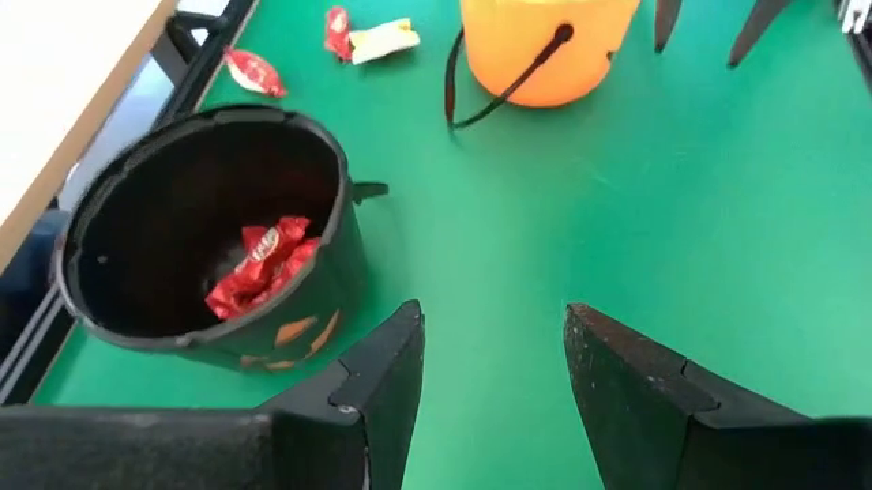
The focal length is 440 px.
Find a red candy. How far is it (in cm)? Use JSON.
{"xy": [279, 249], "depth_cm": 36.7}
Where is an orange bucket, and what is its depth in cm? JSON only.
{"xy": [542, 42], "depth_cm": 36.8}
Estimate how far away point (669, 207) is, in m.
0.396
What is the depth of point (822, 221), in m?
0.379
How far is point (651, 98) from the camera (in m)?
0.461
